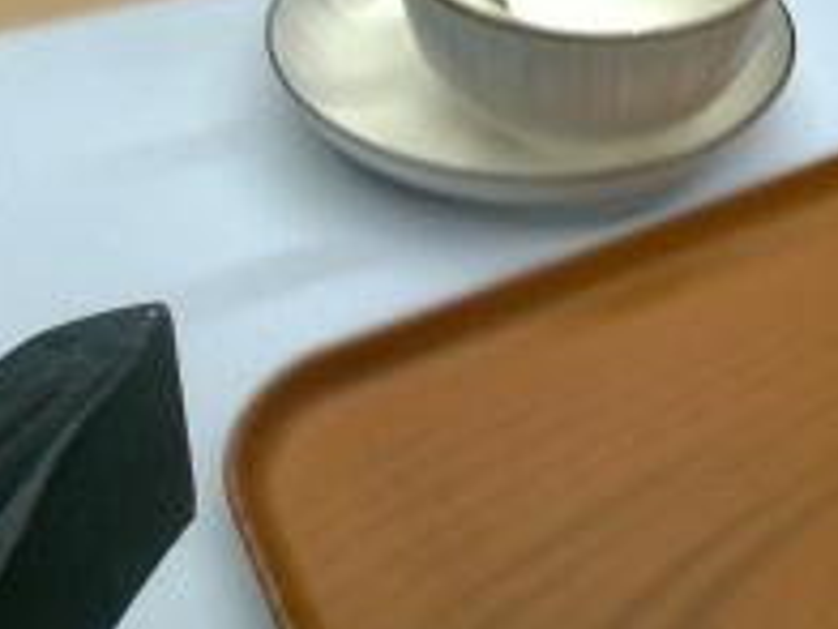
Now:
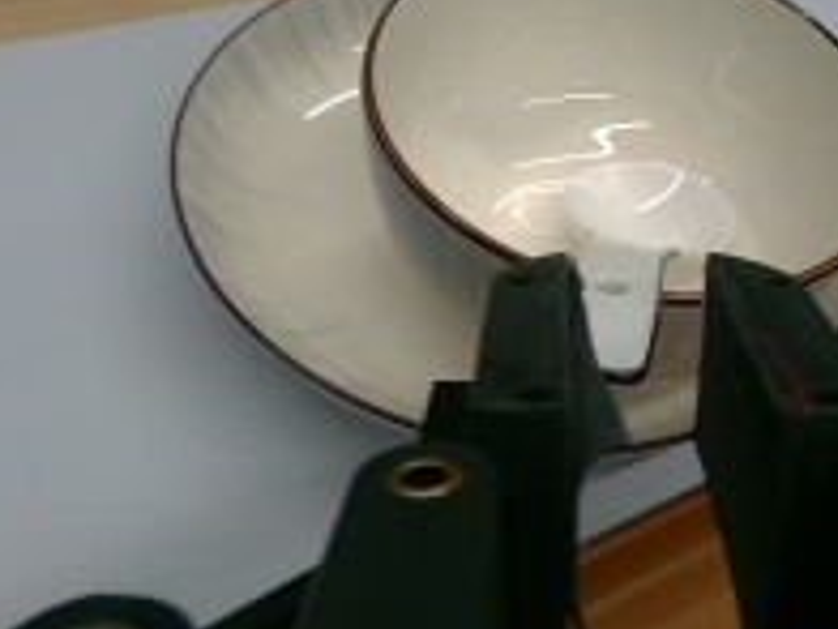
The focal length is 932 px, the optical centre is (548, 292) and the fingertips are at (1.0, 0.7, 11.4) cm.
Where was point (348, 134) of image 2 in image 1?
[396, 29]
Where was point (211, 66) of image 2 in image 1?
out of view
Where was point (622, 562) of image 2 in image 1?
[629, 253]
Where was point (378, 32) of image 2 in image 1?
out of view
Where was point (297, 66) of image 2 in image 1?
out of view
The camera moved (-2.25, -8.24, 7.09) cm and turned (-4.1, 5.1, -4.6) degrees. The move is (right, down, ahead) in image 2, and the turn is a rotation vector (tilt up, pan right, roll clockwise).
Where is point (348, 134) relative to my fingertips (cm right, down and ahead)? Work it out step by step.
In image 1: (396, 29)
Lens distortion: small
With the camera's turn undone = (396, 29) rotated by (4.1, -5.1, 4.6) degrees = (330, -65)
Disparity in y = -65 - 134 = -199 px
Pixels from centre = -65 - 292 = -357 px
Depth = (focal length * move down - pixels from centre * move ahead) / disparity = (932 * (-8.24) - (-357) * 7.09) / (-199) = (-7679.68 - (-2531.13)) / (-199) = -5148.55 / (-199) = 25.9 cm
Right of the camera = (x - centre x) * depth / focal length = (348 - 548) * 25.9 / 932 = -5.6 cm
Down from the camera = (y - centre y) * depth / focal length = (134 - 292) * 25.9 / 932 = -4.4 cm
From the fingertips = (right, down, depth) - fingertips = (-5.6, -4.4, 25.9) - (1.0, 0.7, 11.4) = (-6.6, -5.1, 14.5) cm
Between the fingers? no
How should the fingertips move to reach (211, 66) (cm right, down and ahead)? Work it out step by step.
In image 1: out of view, so can't triangulate
Depth by eye ~ 24.2 cm
Right of the camera = (x - centre x) * depth / focal length = (211 - 548) * 24.2 / 932 = -8.8 cm
Down from the camera = (y - centre y) * depth / focal length = (66 - 292) * 24.2 / 932 = -5.9 cm
From the fingertips = (right, down, depth) - fingertips = (-8.8, -5.9, 24.2) - (1.0, 0.7, 11.4) = (-9.8, -6.6, 12.8) cm
Between the fingers? no
